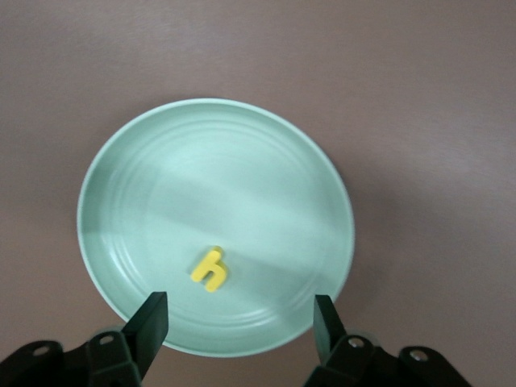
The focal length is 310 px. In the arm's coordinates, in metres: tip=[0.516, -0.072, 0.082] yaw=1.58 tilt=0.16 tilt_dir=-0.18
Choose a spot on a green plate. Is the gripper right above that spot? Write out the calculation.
Green plate: pixel (199, 175)
Spot straight below the gripper: (250, 248)
Error right in the image: about -0.037 m
Error up in the image: about 0.060 m
Image right, in the arm's axes = (cos(yaw), sin(yaw)) = (cos(1.58), sin(1.58)) = (-0.009, 1.000)
Image up, in the arm's axes = (-sin(yaw), cos(yaw)) = (-1.000, -0.009)
Move = error right * image right + error up * image up = -0.037 * (-0.009, 1.000) + 0.060 * (-1.000, -0.009) = (-0.060, -0.038) m
Goal = tip + move = (0.516, -0.072) + (-0.060, -0.038) = (0.456, -0.110) m
Distance to move = sqrt((-0.060)^2 + (-0.038)^2) = 0.071 m
Lined up (within 0.02 m)? 0.071 >= 0.02, so no
